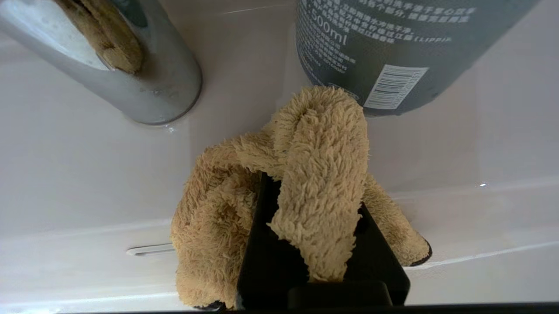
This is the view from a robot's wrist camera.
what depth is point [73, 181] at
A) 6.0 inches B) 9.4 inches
A
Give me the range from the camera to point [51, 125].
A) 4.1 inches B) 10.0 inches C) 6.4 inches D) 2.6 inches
C
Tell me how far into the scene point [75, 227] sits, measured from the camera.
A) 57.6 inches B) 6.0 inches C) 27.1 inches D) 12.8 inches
B
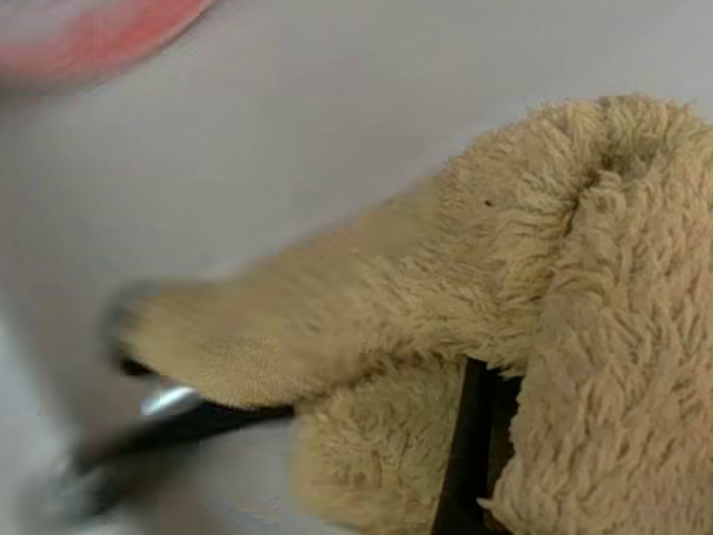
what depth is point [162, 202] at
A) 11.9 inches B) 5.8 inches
A
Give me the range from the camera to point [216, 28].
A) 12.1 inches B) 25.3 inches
A
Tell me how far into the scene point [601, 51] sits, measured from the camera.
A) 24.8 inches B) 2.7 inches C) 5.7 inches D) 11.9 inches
D
